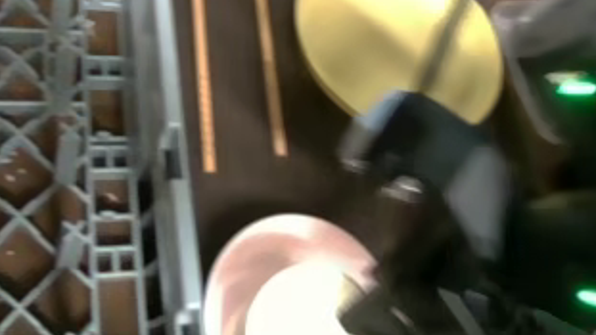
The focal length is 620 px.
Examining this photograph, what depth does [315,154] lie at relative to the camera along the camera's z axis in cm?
46.9

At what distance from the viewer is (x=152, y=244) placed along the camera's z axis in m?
0.385

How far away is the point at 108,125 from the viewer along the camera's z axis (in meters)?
0.404

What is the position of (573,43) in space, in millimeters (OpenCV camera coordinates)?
(88, -41, 212)

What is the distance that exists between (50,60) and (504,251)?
11.78 inches

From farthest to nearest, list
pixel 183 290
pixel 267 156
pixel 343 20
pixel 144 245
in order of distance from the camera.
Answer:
1. pixel 343 20
2. pixel 267 156
3. pixel 144 245
4. pixel 183 290

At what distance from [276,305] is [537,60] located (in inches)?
9.67

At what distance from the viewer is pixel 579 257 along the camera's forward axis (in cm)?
25.2

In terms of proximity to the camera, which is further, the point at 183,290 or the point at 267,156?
the point at 267,156

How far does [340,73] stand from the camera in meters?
0.500

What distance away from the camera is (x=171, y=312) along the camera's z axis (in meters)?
0.313

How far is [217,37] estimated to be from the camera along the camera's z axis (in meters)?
0.470

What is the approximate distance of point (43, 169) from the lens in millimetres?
380

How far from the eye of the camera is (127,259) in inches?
14.93

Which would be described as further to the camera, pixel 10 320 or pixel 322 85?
pixel 322 85

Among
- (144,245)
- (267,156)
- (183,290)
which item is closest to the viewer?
(183,290)

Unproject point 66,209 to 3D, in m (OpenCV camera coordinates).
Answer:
(-0.146, 0.027, 0.377)

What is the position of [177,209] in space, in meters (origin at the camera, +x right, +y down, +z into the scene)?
(-0.062, 0.021, 0.314)

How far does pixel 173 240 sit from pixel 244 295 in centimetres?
9.8

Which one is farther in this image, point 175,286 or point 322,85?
point 322,85

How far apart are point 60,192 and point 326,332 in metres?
0.193

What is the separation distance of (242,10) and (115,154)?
0.543 feet

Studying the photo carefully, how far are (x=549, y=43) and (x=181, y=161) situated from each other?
0.597 feet
